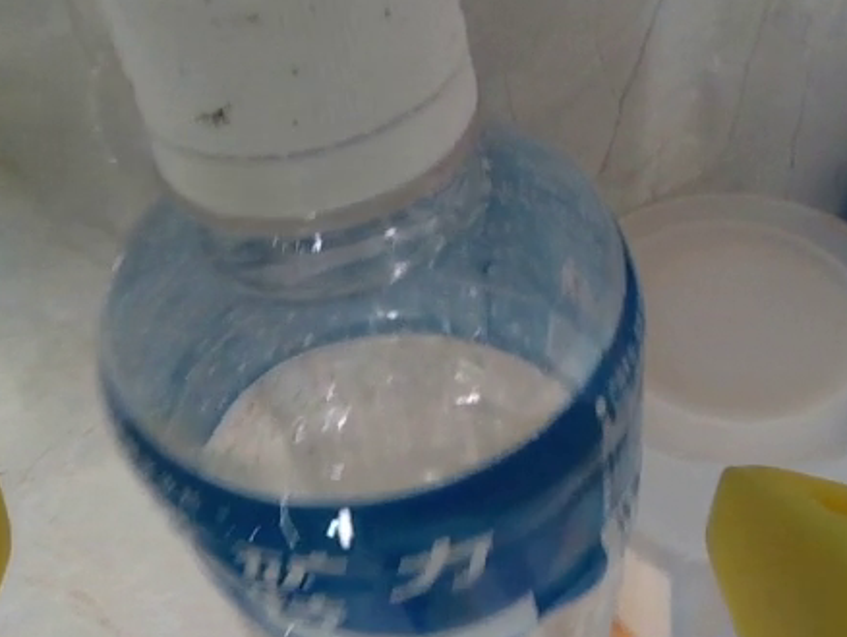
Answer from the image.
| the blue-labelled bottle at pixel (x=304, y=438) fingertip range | 25 mm |
